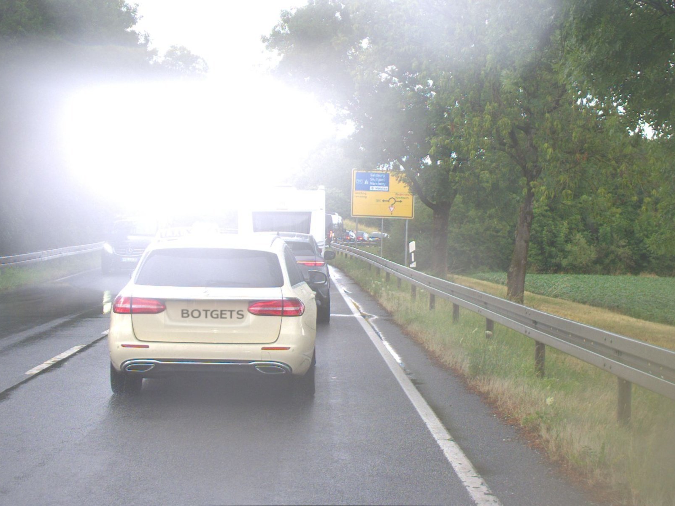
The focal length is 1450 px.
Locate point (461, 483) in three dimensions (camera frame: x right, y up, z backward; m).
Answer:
(0.76, -1.41, -8.89)

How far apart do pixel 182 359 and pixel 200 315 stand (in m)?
0.41

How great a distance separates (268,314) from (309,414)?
2.91 ft

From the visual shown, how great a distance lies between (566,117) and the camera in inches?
1372

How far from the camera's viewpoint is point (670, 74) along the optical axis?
16.8 m

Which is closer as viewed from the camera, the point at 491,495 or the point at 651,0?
the point at 491,495

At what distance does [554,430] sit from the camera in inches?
422

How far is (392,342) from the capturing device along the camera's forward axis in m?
20.1

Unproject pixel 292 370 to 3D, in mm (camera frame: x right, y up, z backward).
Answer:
(-376, -964, -11963)

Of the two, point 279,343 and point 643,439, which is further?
point 279,343

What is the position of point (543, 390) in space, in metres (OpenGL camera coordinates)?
(1.91, -1.26, -13.46)

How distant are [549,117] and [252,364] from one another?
24.5m

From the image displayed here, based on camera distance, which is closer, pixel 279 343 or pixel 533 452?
pixel 533 452

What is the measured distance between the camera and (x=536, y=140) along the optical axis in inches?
1449

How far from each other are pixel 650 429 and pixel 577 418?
64 centimetres

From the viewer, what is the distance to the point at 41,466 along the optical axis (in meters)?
9.20

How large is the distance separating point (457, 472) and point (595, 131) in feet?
97.8

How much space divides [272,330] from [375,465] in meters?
2.77

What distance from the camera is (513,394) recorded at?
1330cm

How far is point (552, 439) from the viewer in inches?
416

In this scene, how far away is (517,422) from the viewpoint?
38.3 feet

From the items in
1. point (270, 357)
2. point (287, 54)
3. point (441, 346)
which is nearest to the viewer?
point (270, 357)

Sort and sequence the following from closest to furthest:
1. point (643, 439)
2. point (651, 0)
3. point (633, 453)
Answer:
point (633, 453), point (643, 439), point (651, 0)
